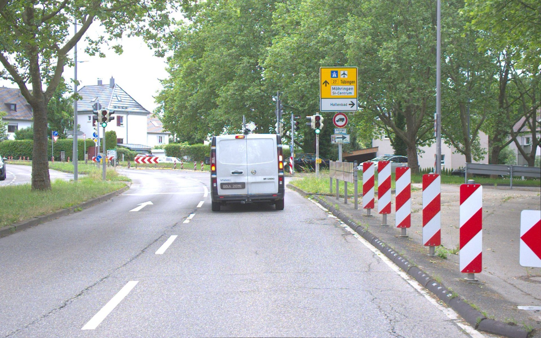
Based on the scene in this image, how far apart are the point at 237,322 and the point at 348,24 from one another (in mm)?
54755

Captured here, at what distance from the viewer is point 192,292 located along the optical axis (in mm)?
10630

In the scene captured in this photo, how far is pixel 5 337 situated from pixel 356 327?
303cm

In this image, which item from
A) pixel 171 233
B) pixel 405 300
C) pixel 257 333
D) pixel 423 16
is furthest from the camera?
pixel 423 16

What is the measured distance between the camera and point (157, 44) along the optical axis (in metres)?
33.2

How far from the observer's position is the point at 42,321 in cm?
884

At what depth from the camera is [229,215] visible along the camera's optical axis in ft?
75.8

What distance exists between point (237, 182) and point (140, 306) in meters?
13.7

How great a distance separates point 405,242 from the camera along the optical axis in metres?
15.3

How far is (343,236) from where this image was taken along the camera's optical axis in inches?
684

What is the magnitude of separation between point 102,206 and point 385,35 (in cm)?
2927

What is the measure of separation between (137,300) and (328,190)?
2174 centimetres

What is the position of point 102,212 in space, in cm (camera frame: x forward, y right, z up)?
(2551, -439, -122)

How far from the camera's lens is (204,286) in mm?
11184

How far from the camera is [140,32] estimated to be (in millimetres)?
36535

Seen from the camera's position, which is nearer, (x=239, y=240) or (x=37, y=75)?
(x=239, y=240)

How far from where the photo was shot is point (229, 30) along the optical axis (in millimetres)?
75420

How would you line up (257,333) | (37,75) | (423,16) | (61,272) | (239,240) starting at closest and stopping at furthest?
(257,333)
(61,272)
(239,240)
(37,75)
(423,16)

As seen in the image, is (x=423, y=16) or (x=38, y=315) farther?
(x=423, y=16)

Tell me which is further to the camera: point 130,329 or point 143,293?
point 143,293

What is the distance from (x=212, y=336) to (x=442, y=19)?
50.9 m

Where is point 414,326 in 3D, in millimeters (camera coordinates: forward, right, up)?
(8664, 1309, -1436)

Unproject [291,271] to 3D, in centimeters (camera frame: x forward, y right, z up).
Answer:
(1241, 29, -135)
